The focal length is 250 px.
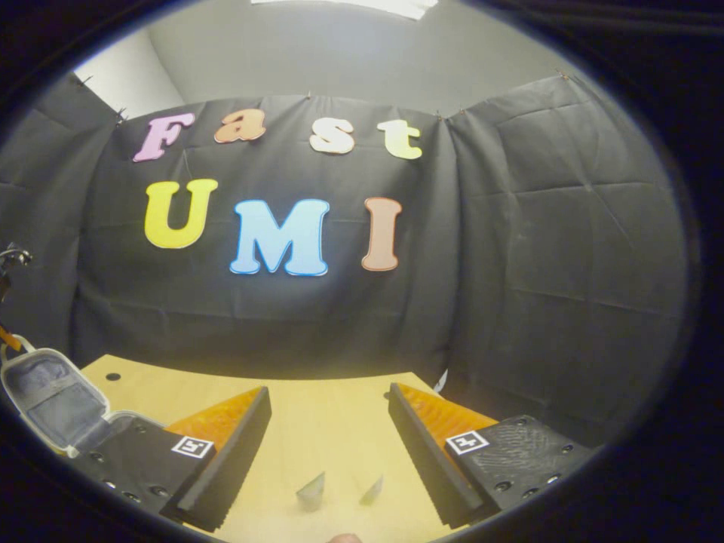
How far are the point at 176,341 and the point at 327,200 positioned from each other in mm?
839

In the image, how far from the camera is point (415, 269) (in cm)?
91.4

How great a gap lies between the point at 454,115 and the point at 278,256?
1193 mm

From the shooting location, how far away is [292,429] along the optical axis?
42.4 cm

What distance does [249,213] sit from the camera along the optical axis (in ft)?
2.528

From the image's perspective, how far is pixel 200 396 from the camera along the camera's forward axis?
0.453 m

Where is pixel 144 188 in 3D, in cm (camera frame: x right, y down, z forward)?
(-89.3, -42.0, 64.1)

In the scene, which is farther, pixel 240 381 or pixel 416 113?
pixel 416 113

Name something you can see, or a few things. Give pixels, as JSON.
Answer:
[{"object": "open suitcase", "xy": [48, 392]}]

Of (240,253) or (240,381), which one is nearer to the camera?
(240,381)

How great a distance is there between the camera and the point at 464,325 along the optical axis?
2.880ft

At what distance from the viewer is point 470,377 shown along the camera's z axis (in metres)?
0.791

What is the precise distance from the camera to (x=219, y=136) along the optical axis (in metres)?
0.743

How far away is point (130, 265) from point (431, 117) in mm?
1633

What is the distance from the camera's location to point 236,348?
73.8 cm

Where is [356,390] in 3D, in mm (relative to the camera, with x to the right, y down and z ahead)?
(-6, 402, 642)

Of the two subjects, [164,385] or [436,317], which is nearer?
[164,385]

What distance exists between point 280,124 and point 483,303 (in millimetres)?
1156
